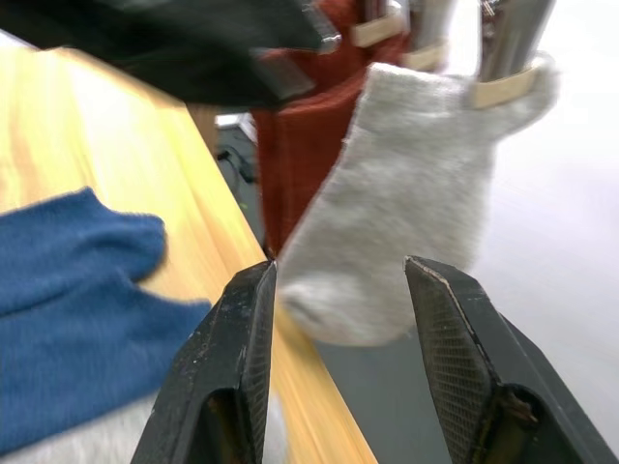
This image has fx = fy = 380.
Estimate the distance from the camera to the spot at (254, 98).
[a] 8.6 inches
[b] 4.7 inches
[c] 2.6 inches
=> [b] 4.7 inches
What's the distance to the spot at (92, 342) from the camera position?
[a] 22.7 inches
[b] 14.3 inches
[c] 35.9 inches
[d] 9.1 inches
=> [d] 9.1 inches
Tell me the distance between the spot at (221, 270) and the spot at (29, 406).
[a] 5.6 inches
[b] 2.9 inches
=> [a] 5.6 inches
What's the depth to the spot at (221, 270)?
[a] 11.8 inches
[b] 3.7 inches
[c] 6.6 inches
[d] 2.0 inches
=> [a] 11.8 inches
